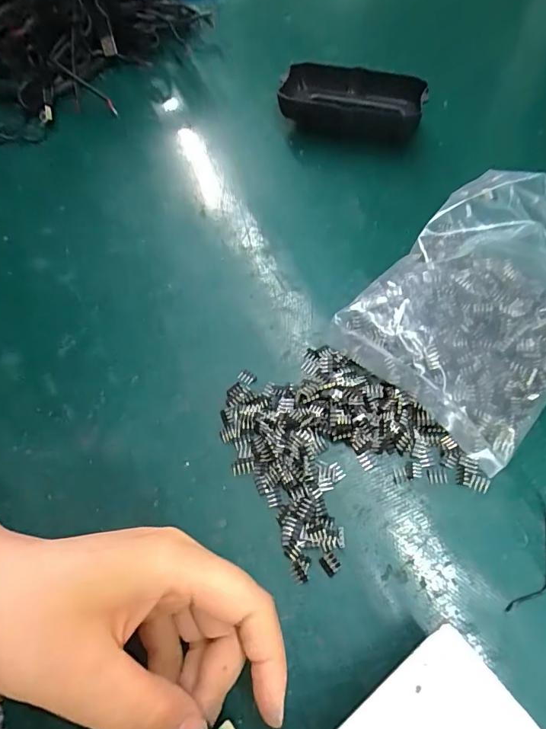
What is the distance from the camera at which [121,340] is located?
0.921ft

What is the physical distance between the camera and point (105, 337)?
28.4 cm

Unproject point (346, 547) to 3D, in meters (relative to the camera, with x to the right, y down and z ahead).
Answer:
(0.037, 0.093, 0.212)

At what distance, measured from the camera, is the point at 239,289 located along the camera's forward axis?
0.958ft

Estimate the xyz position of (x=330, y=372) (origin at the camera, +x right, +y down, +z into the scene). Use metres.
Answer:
(0.034, 0.005, 0.254)

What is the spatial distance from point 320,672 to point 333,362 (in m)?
0.158

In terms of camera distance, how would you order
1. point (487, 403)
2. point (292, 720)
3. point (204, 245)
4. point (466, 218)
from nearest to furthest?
point (292, 720) → point (487, 403) → point (466, 218) → point (204, 245)

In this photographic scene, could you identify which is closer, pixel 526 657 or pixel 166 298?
pixel 526 657

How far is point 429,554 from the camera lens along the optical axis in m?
0.206

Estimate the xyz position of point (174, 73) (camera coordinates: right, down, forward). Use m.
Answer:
(-0.089, -0.262, 0.409)

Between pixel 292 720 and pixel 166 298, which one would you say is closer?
pixel 292 720

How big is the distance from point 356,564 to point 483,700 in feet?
0.237

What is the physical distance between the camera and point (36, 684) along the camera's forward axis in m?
0.135

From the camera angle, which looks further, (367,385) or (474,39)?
(474,39)

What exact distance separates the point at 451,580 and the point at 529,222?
220mm

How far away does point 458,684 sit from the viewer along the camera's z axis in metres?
0.155

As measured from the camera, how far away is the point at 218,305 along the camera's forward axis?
287mm

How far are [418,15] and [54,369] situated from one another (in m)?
0.955

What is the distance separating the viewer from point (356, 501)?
221mm

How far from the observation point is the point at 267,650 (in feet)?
0.496

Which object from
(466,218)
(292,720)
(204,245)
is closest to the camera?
(292,720)

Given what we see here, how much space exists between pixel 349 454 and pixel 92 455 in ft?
0.471

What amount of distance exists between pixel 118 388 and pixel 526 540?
241 mm
